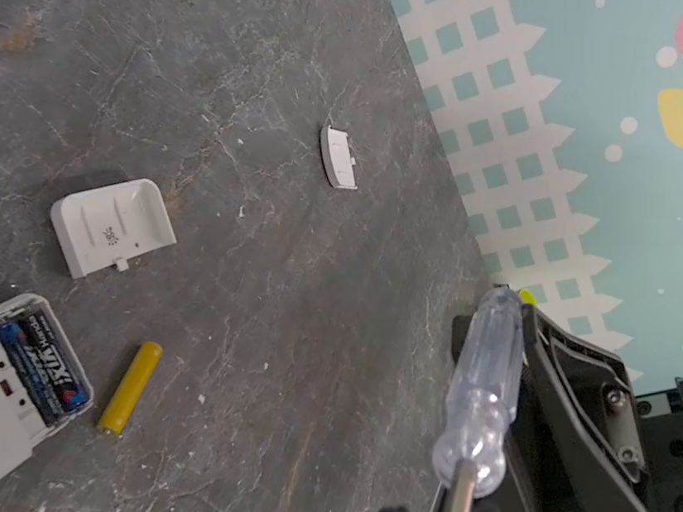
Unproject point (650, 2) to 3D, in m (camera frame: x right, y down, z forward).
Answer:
(0.343, -0.265, 0.557)

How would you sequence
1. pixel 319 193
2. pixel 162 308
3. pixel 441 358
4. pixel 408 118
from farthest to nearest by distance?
1. pixel 408 118
2. pixel 441 358
3. pixel 319 193
4. pixel 162 308

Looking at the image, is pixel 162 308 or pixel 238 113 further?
pixel 238 113

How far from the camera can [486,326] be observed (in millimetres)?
158

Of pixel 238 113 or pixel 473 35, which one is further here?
pixel 473 35

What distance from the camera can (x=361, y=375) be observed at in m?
0.455

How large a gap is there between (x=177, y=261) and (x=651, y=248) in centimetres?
60.1

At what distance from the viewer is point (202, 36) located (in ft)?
1.249

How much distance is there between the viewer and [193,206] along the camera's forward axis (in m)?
0.350

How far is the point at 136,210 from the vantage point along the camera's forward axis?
1.027 feet

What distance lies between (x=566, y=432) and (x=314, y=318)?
0.899ft

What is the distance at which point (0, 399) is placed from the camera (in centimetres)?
23.6

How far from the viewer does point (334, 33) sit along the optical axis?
0.523 m

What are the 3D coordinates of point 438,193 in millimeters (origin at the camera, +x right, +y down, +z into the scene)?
(120, -71, 653)

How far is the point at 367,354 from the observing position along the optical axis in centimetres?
46.9

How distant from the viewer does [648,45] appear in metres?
0.575

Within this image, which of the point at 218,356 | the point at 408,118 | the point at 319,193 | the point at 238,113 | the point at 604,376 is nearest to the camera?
the point at 604,376

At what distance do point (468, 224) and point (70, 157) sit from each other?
52.0cm

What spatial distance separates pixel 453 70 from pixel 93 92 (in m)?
0.491

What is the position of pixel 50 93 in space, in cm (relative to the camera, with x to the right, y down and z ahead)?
(-13.7, -7.5, 29.1)

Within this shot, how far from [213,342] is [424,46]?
0.498m

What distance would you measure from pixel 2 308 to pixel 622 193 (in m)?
0.647
